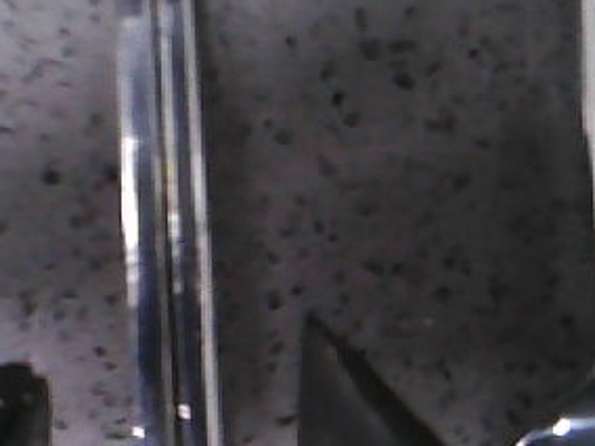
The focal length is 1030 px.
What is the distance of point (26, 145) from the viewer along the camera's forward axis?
0.146 m

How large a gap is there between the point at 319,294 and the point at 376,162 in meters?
0.022

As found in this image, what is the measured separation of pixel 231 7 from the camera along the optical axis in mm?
147

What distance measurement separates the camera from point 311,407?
10.6 cm

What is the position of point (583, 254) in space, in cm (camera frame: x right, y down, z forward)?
(4.3, 0.4, 16.4)

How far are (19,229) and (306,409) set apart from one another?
59mm

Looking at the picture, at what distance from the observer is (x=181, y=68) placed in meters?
0.147

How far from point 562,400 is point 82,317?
0.075 meters

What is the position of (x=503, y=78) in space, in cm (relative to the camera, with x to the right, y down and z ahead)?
(3.0, -2.1, 15.6)

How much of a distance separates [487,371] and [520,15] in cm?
5.4

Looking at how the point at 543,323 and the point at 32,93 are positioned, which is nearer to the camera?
the point at 32,93

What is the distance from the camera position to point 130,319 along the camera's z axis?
154mm

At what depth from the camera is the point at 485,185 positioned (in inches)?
6.26

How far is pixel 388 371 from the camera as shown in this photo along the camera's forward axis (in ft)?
0.535

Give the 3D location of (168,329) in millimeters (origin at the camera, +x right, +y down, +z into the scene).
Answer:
(-19, 16, 154)

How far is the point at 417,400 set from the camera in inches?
6.48

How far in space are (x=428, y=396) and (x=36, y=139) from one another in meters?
0.072

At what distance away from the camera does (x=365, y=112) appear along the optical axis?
0.504 feet
